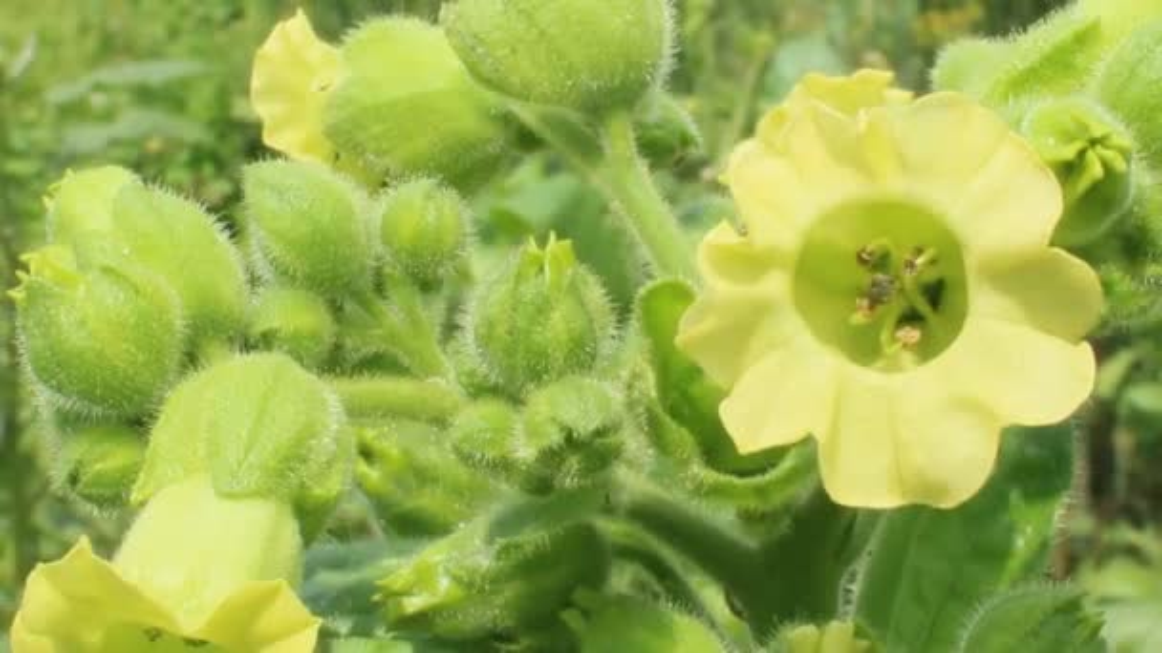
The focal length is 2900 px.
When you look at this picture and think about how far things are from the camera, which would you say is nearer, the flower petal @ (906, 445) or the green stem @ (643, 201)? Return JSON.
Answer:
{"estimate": "flower petal"}
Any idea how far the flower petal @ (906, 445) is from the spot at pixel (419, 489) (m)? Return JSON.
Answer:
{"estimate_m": 0.031}
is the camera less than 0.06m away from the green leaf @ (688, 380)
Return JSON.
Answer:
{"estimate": false}
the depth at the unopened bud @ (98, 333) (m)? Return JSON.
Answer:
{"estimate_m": 0.149}
